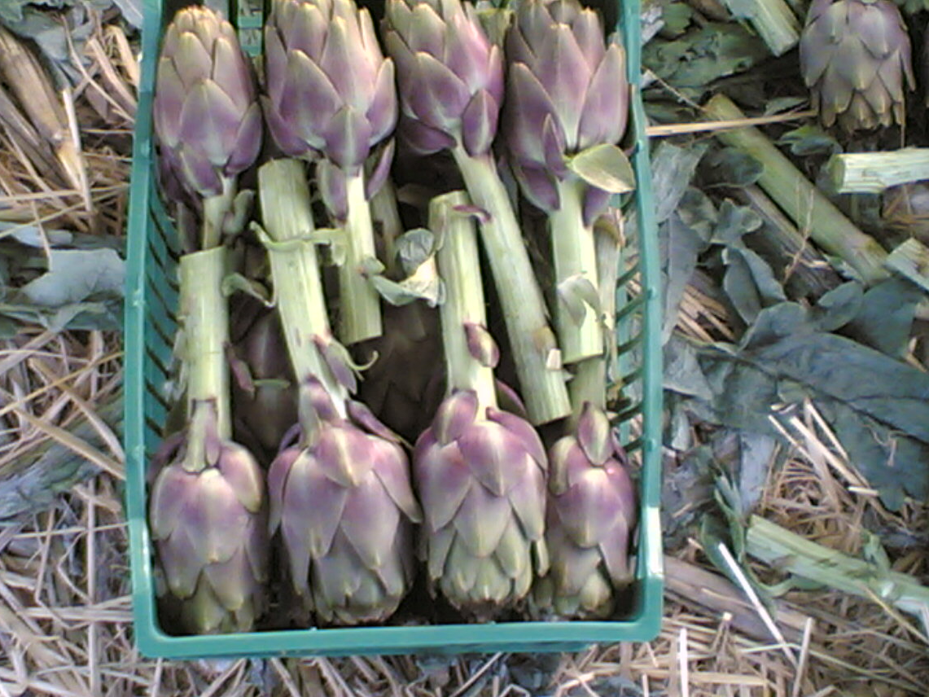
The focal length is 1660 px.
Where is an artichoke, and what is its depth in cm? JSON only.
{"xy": [333, 444], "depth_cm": 89.9}
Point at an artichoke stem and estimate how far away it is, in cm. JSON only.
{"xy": [516, 293], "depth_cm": 94.9}
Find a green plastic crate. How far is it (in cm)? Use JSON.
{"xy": [161, 291], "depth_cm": 104.7}
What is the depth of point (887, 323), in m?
1.143
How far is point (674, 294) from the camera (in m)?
1.156
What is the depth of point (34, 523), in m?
1.114
